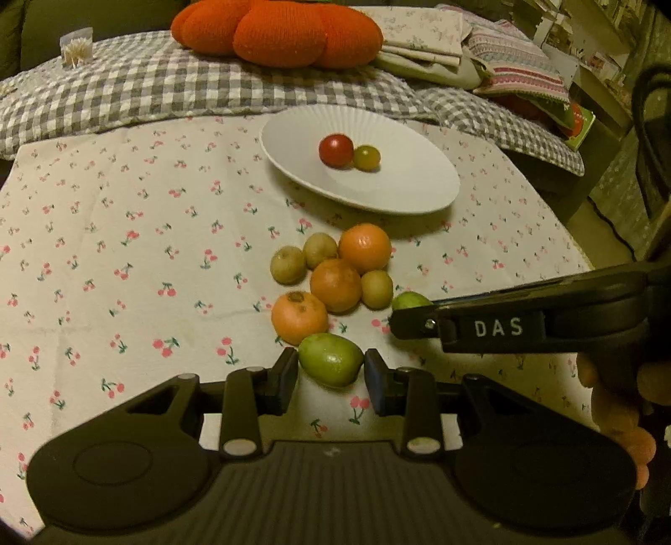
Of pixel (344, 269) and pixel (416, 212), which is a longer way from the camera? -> pixel (416, 212)
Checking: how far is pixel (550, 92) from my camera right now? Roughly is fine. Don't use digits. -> fifty-two centimetres
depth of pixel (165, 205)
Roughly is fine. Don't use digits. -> twenty-five centimetres
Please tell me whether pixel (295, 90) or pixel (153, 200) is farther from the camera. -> pixel (295, 90)
